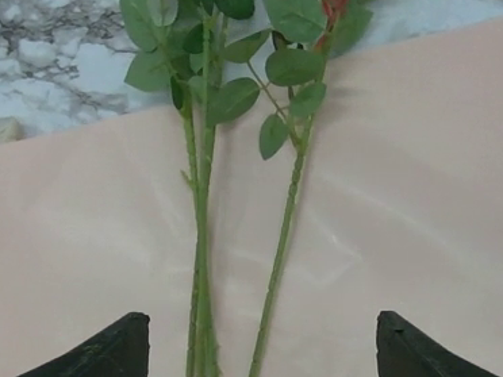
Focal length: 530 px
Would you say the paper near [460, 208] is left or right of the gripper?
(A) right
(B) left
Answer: A
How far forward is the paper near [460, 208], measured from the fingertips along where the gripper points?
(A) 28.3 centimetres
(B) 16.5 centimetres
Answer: B
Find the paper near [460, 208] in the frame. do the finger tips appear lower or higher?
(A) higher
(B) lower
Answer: B
